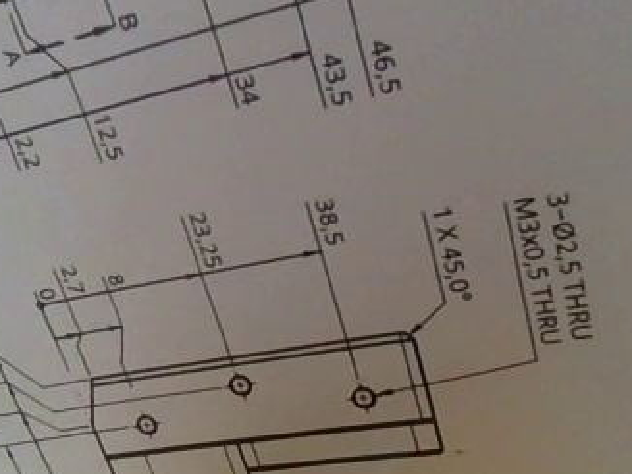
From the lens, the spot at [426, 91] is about 6.7cm away.
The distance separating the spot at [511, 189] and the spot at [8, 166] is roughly 5.0cm.
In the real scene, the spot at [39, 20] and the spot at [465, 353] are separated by 5.3cm, point to point.
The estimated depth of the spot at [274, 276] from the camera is 7.9cm.
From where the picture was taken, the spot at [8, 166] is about 7.6cm away.
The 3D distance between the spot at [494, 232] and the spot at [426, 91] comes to 1.5cm.
